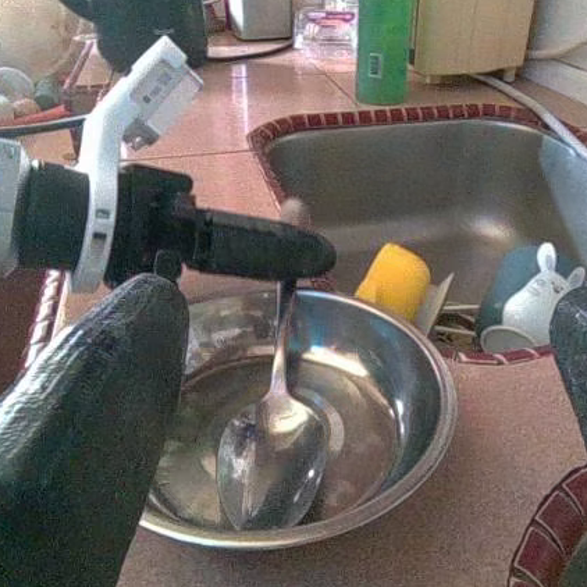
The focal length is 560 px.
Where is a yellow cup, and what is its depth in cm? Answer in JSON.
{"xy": [397, 280], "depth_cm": 46.1}
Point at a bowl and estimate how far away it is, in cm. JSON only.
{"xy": [362, 367], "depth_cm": 26.0}
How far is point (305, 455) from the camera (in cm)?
22.0
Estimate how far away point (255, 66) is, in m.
0.82
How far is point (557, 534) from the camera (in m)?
0.20
